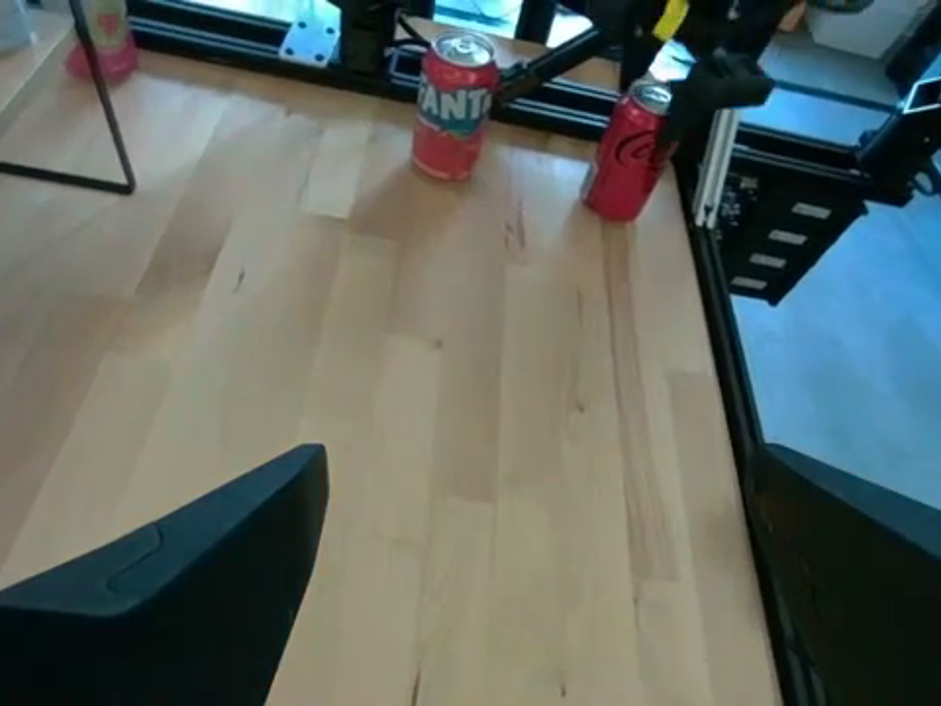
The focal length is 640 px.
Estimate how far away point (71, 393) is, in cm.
41.8
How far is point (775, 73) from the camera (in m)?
2.61
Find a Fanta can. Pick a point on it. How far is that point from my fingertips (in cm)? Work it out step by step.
Where the fingertips would meet: at (531, 470), depth ≈ 11.0 cm
Fanta can: at (453, 108), depth ≈ 53.6 cm
Ahead = object depth - fingertip depth = 53.6 - 11.0 = 42.6 cm
Right of the fingertips ≈ -2.6 cm
Down from the fingertips ≈ -23.1 cm
Total distance = √(ahead² + right² + down²) = √(42.6² + (-2.6)² + (-23.1)²) = 48.5 cm
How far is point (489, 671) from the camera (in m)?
0.37
